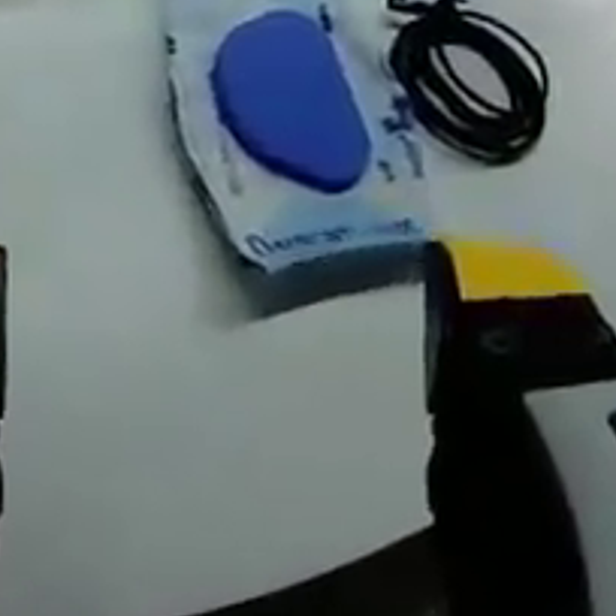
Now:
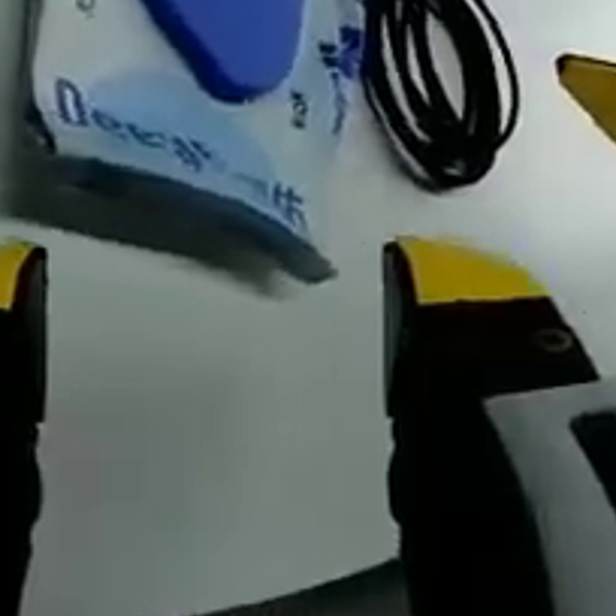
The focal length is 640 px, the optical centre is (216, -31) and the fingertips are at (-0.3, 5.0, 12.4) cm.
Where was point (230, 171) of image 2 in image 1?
[360, 231]
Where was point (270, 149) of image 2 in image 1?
[380, 204]
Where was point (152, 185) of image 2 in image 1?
[325, 262]
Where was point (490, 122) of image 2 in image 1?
[531, 91]
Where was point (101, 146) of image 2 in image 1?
[288, 257]
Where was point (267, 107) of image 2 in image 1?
[367, 181]
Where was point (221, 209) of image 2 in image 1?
[366, 253]
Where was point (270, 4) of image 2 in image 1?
[336, 119]
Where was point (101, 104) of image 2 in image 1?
[275, 236]
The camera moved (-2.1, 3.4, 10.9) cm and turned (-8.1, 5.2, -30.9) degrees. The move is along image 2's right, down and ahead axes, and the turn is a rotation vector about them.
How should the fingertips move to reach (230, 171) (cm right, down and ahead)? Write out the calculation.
Same point in image 1: (360, 231)
Lens distortion: noticeable, but triangulation still works here
With the camera's turn undone = (360, 231) rotated by (8.1, -5.2, 30.9) degrees = (175, 152)
Disparity in x = 175 − 230 = -55 px
Pixels from centre = 175 − 216 = -41 px
Depth = (focal length × move right − pixels from centre × move ahead) ÷ disparity = (640 × (-2.1) − (-41) × 10.9) ÷ (-55) = (-1344 − (-446.9)) ÷ (-55) = -897.1 ÷ (-55) = 16.3 cm
Right of the camera ≈ 0.4 cm
Down from the camera ≈ 5.3 cm
From the fingertips = (right, down, depth) − fingertips = (0.4, 5.3, 16.3) − (-0.3, 5.0, 12.4) = (0.7, 0.3, 3.9) cm
Between the fingers? no
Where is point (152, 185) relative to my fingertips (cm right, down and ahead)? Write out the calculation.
Same point in image 1: (325, 262)
Lens distortion: too large to triangulate
Estimated depth ≈ 13.9 cm
Right of the camera ≈ -1.4 cm
Down from the camera ≈ 4.9 cm
From the fingertips = (right, down, depth) − fingertips = (-1.4, 4.9, 13.9) − (-0.3, 5.0, 12.4) = (-1.1, -0.1, 1.5) cm
Between the fingers? maybe
